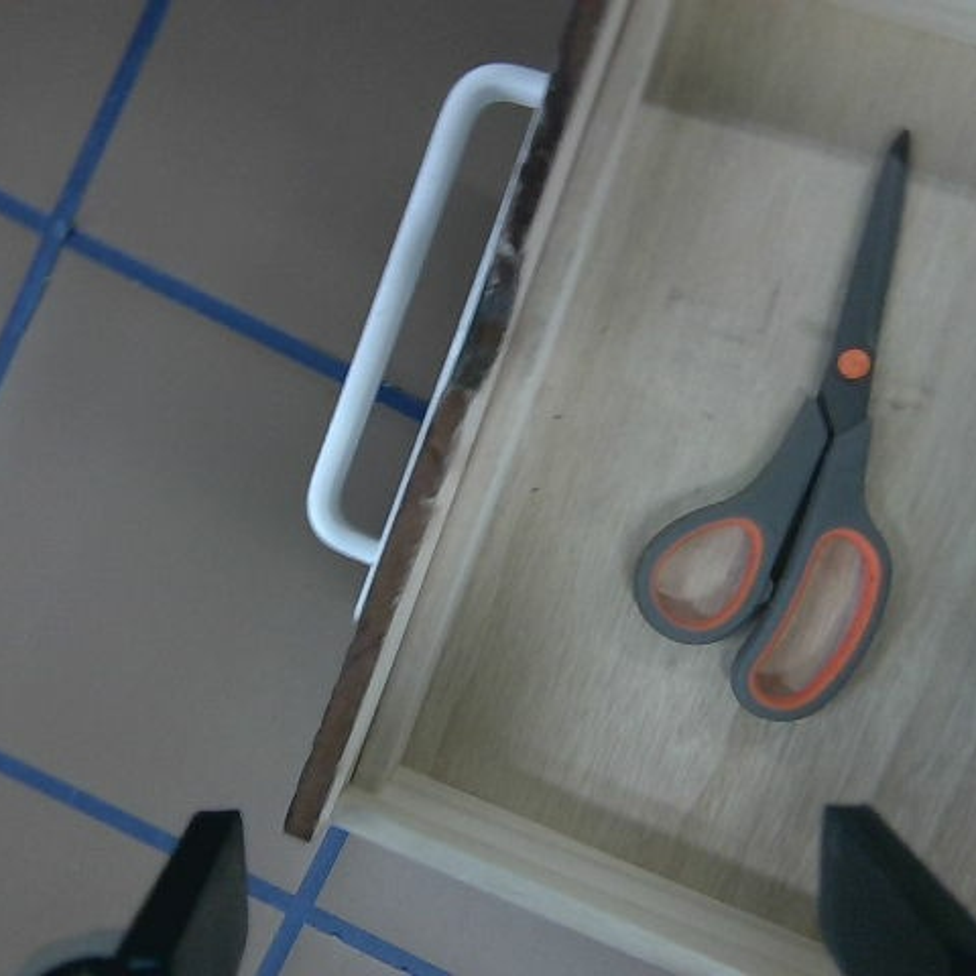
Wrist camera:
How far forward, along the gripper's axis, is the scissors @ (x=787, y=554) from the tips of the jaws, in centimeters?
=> About 15.8 centimeters along the axis.
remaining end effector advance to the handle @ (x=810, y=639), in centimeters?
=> 15.7 centimeters along the approach axis.
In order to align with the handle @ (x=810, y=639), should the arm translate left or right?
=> That's right.
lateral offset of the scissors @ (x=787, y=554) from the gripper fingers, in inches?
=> I'd say 3.9 inches right.
